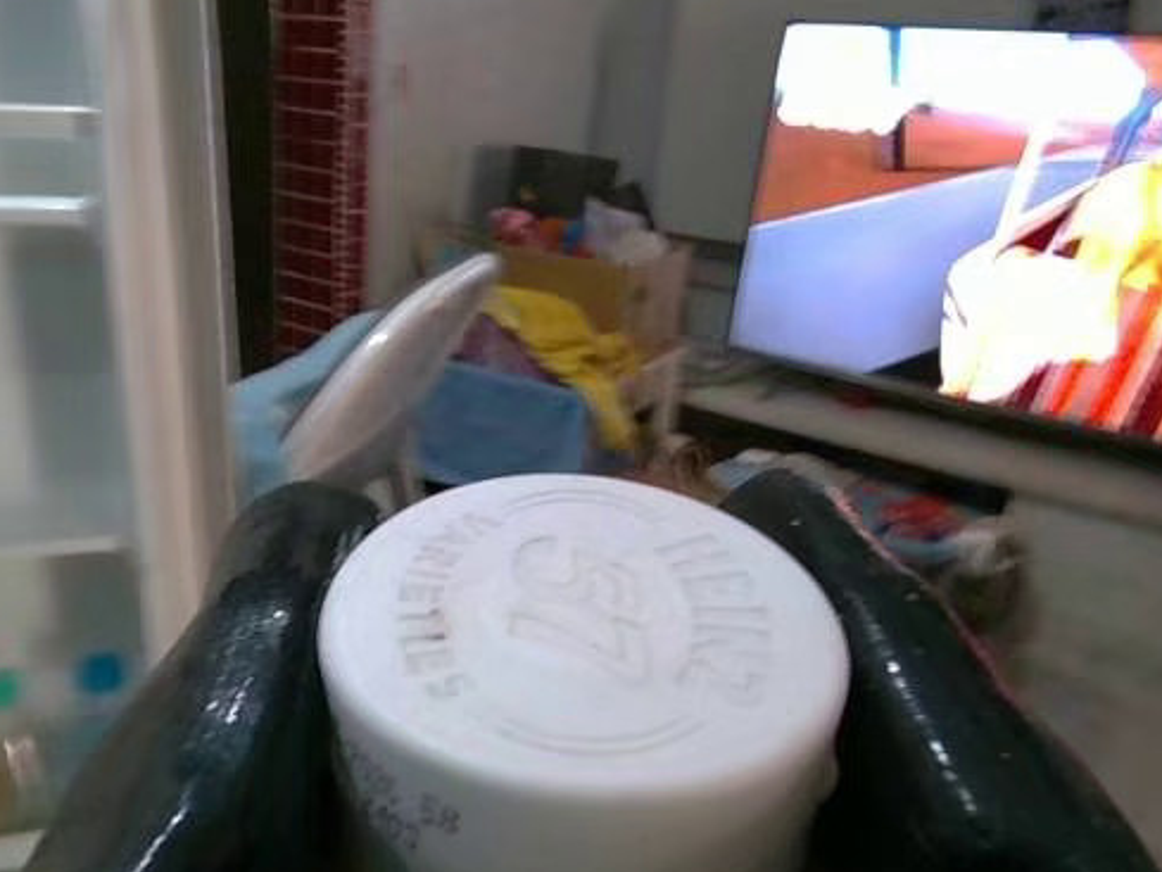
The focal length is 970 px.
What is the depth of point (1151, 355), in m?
1.572
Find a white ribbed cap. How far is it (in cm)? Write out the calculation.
Pixel: (585, 680)
Edge pixels: (336, 735), (835, 735)
Apparent size = 835 − 336 = 499 px
Real size ≈ 3.2 cm
Depth = focal length × real size ÷ apparent size = 970 × 3.2 ÷ 499 = 6.2 cm
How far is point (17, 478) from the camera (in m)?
0.601
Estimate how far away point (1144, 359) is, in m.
1.578
